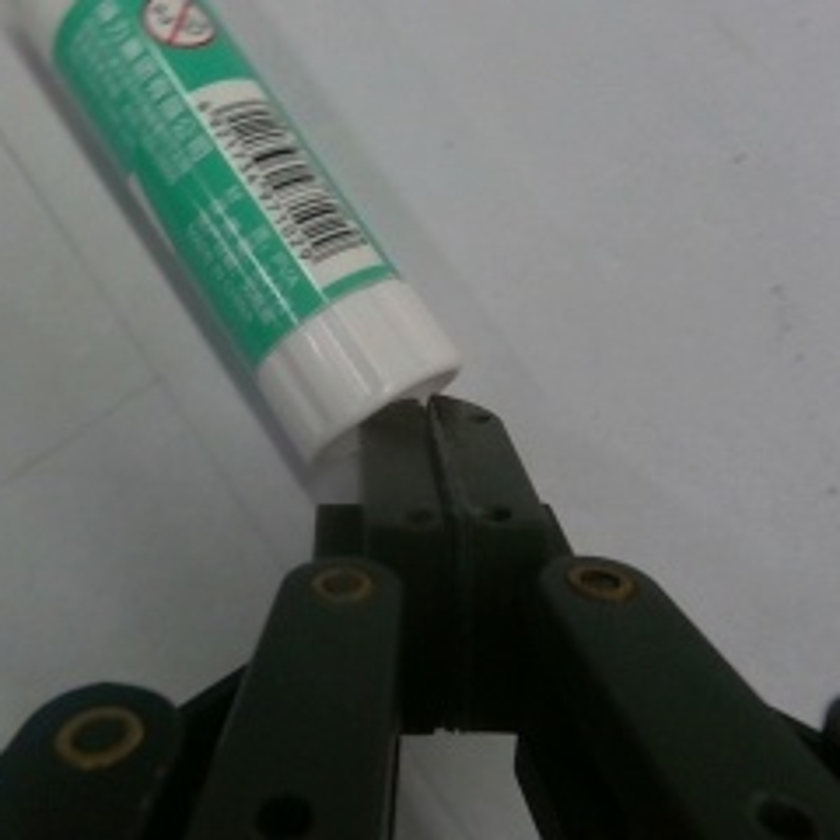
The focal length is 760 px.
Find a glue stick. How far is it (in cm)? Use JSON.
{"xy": [344, 344], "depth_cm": 10.6}
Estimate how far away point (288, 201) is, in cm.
10.8
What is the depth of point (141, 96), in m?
0.11
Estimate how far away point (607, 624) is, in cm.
6.5
